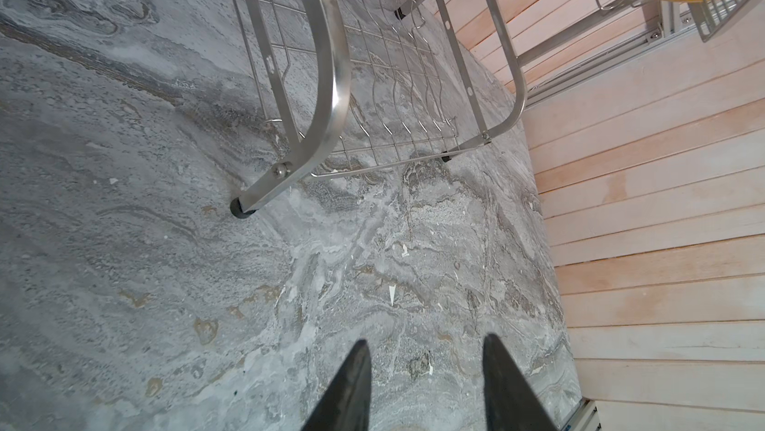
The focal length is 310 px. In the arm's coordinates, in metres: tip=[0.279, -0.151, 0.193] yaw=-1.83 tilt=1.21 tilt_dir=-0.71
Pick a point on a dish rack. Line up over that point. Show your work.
Dish rack: pixel (367, 119)
Where the gripper would land: (215, 361)
Error right in the image ~ 0.088 m
Error up in the image ~ 0.235 m
Image right, in the arm's axes = (cos(yaw), sin(yaw)) = (cos(-1.83), sin(-1.83)) = (-0.256, -0.967)
Image up, in the arm's axes = (-sin(yaw), cos(yaw)) = (0.967, -0.256)
Move = error right * image right + error up * image up = 0.088 * (-0.256, -0.967) + 0.235 * (0.967, -0.256) = (0.205, -0.145) m
New position = tip + move = (0.279, -0.151) + (0.205, -0.145) = (0.484, -0.296) m
Distance to move = sqrt(0.205**2 + (-0.145)**2) = 0.251 m
Lined up to begin with (within 0.02 m)? 0.251 >= 0.02, so no
